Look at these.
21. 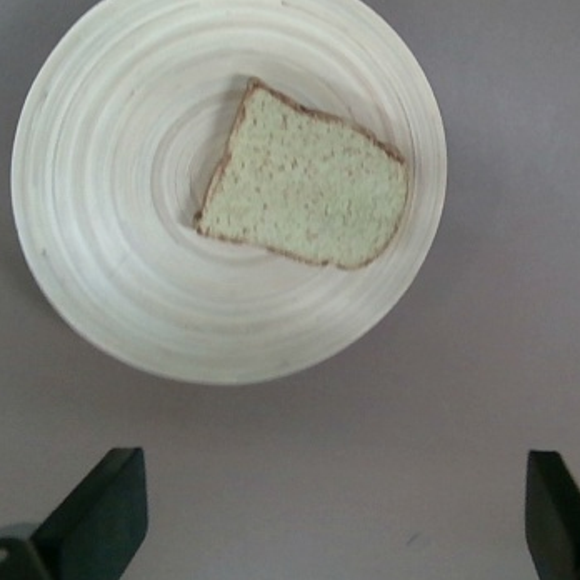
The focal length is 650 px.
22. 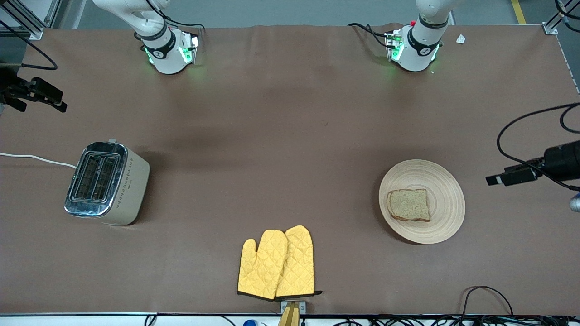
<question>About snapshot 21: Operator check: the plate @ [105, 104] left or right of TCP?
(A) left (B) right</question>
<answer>A</answer>
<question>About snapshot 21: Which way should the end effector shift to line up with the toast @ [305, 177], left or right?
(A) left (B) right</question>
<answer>A</answer>
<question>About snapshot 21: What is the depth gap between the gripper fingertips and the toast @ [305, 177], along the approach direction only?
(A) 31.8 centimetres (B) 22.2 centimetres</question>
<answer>A</answer>
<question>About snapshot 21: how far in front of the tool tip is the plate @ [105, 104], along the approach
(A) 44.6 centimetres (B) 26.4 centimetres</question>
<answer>B</answer>
